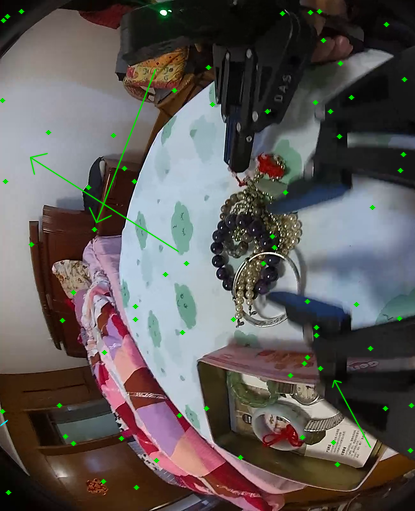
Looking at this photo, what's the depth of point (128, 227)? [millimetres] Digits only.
382
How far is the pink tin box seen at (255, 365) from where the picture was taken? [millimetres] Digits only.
147
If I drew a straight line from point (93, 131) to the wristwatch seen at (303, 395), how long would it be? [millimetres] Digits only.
1825
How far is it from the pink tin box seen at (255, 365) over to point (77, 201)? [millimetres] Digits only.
1801
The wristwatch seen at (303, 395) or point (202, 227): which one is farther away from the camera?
point (202, 227)
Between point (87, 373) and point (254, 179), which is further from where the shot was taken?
point (87, 373)
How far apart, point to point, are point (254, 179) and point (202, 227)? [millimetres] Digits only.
89
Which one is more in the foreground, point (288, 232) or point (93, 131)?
point (288, 232)
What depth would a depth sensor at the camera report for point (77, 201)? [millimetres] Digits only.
1321
